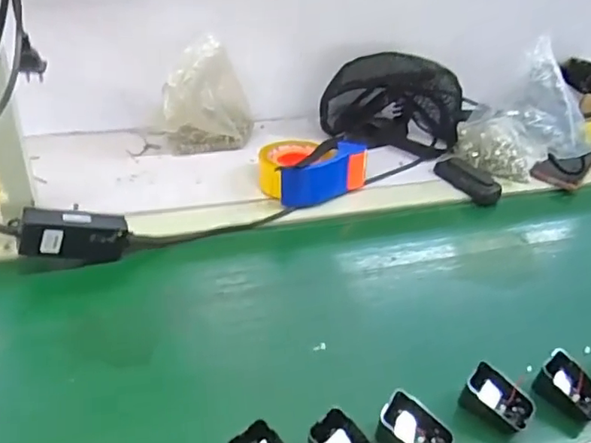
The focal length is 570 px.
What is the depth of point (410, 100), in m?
0.938
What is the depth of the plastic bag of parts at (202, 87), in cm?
87.8
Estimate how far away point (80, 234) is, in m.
0.651
